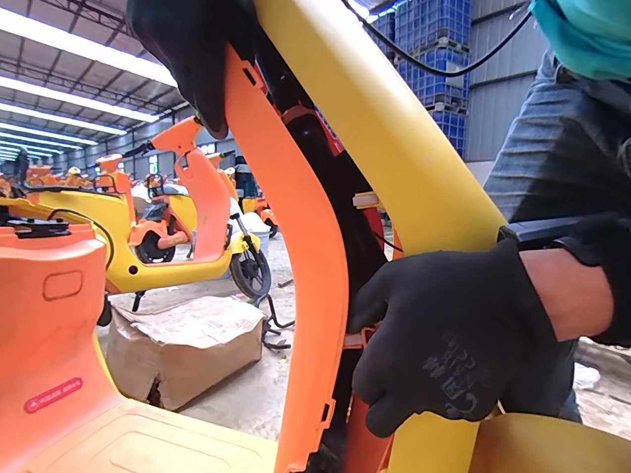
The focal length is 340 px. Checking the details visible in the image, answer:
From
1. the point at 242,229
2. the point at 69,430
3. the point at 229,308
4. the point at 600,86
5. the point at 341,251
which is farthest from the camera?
the point at 242,229

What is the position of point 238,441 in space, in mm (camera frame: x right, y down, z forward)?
(-126, 338, 565)

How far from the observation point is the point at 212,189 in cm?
166.1

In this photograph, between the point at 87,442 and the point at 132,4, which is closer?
the point at 132,4

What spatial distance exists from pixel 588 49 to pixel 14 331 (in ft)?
2.36

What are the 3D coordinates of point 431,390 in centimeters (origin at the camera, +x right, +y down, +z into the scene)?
(6.5, 8.6, 19.1)

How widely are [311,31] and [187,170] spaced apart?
150.0 cm

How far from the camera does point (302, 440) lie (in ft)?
0.85

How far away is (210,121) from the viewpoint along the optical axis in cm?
28.5

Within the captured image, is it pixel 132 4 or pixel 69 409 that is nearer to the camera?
pixel 132 4

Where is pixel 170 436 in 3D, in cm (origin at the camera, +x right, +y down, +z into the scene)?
(-22.8, 31.5, 53.9)

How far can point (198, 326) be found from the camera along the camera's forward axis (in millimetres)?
1087

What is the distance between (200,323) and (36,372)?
0.61 meters

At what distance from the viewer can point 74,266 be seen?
1.697 ft

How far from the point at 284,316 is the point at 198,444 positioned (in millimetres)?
1137

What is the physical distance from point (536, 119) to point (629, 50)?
110 mm

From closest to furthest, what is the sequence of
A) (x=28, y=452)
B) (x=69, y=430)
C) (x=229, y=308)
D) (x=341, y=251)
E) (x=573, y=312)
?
(x=573, y=312)
(x=341, y=251)
(x=28, y=452)
(x=69, y=430)
(x=229, y=308)

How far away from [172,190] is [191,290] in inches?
26.67

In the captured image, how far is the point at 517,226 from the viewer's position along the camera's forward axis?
0.25 metres

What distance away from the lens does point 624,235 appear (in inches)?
6.80

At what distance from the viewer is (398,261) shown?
227mm

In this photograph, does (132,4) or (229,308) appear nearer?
(132,4)

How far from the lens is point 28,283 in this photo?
1.510 feet
